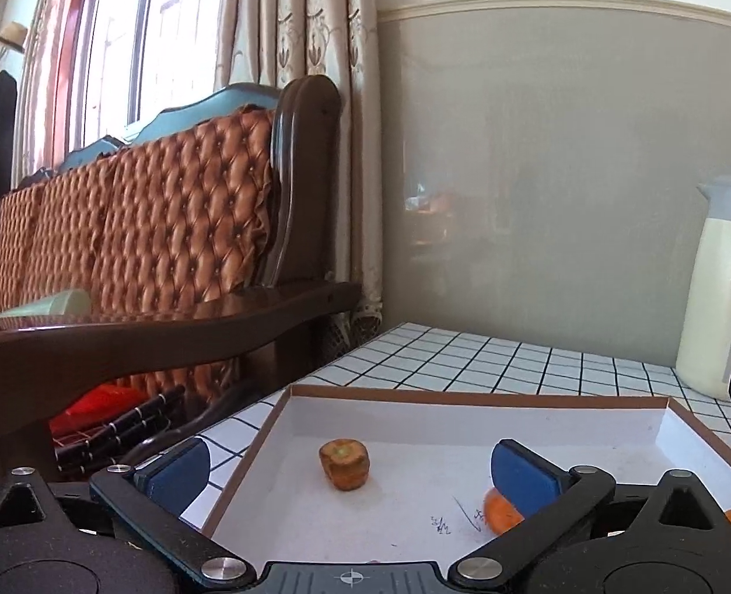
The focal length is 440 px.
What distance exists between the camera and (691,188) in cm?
48.0

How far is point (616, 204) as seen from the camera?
54.2 centimetres

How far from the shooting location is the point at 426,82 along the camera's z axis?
2.130 ft

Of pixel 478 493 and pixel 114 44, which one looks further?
pixel 114 44

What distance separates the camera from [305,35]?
666mm

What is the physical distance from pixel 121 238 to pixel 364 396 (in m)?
0.672

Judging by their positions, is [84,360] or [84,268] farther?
[84,268]

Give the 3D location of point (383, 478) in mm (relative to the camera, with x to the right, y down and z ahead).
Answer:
(13, 122, 277)

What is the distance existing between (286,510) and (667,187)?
24.29 inches

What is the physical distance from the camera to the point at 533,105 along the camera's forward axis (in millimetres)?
577

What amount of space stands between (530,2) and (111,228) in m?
0.877

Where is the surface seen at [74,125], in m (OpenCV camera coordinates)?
(-1.203, -0.755, 1.436)

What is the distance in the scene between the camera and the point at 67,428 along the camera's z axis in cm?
48.7

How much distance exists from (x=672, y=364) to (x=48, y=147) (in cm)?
201.8

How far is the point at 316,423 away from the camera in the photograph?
0.319 meters

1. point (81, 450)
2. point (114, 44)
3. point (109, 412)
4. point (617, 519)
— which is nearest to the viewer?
point (617, 519)

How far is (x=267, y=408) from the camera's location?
37.5cm

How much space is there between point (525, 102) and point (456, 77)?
11.7 centimetres

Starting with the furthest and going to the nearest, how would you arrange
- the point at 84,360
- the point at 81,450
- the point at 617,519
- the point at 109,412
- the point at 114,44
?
the point at 114,44 > the point at 109,412 > the point at 81,450 > the point at 84,360 > the point at 617,519

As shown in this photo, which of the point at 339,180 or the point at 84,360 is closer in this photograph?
the point at 84,360

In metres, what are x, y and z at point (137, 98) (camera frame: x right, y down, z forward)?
(-0.730, -0.665, 1.180)

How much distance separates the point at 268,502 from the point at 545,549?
8.48 inches

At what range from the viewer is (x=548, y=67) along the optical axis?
55.4cm
